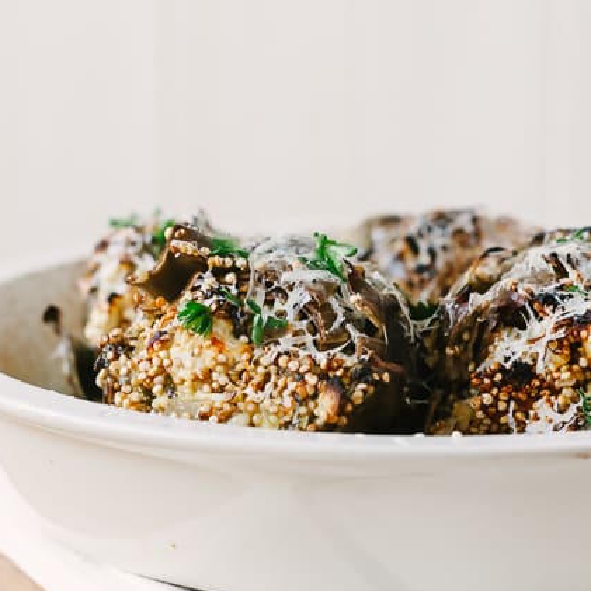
The length of the stuffed artichoke @ (263,337) is about 0.09 meters.
